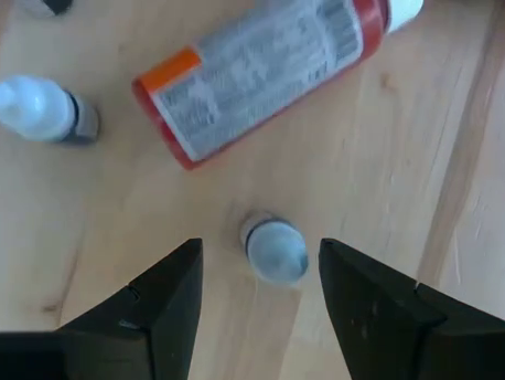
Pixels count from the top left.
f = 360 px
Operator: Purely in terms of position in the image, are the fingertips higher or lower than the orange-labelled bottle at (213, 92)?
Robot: lower
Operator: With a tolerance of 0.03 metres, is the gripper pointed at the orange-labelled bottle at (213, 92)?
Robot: no
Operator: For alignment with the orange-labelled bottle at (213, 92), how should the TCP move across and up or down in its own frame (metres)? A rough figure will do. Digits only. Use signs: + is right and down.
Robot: -0.02, -0.05
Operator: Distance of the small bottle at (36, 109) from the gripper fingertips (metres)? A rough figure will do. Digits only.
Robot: 0.08
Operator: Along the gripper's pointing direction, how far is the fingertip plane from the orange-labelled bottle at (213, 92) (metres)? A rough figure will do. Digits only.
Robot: 0.01
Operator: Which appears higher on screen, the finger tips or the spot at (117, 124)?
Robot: the spot at (117, 124)
